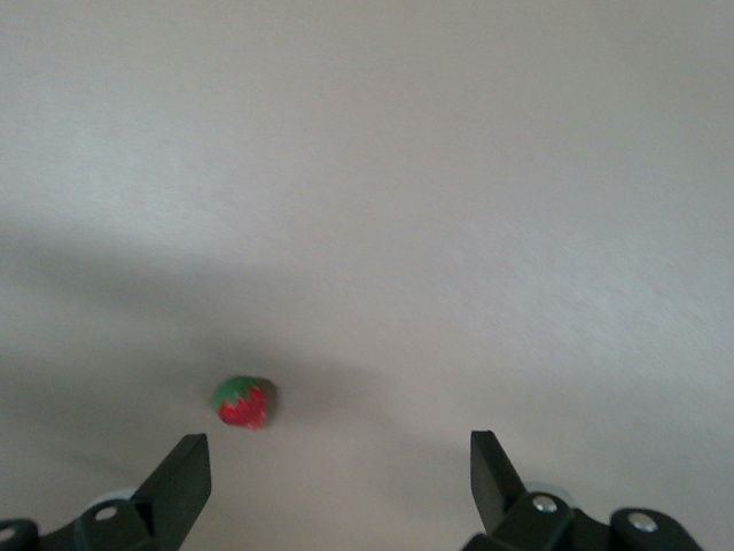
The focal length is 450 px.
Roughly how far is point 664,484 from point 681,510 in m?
0.019

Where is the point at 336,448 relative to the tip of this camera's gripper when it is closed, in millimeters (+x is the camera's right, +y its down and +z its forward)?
(-11, 52, 126)

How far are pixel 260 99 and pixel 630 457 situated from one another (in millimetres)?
336

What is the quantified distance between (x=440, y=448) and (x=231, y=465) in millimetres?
138

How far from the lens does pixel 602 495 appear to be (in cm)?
28.4

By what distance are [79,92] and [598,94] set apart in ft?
1.131

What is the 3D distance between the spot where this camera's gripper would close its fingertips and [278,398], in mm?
138

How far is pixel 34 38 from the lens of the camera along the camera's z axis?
0.976 ft

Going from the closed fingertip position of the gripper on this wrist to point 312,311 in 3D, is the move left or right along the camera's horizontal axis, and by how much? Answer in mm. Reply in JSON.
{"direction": "left", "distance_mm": 27}

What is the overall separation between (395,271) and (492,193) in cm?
8.1

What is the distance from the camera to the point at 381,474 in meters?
0.288

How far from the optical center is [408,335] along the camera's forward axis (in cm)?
28.9

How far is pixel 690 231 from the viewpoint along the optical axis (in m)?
0.285

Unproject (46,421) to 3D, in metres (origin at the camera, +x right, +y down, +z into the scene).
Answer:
(-0.217, 0.097, 0.295)

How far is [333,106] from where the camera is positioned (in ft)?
0.957

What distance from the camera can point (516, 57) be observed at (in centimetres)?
28.8

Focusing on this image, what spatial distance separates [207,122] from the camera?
0.294 m

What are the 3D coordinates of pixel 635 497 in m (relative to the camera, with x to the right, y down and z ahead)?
(0.172, 0.142, 0.283)

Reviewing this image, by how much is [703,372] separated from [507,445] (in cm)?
13.5

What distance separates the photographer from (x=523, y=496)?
109 mm

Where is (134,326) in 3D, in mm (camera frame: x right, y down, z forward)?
(-156, 33, 294)

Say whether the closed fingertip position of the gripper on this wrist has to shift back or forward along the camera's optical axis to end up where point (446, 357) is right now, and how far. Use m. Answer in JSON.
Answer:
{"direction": "forward", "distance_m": 0.124}
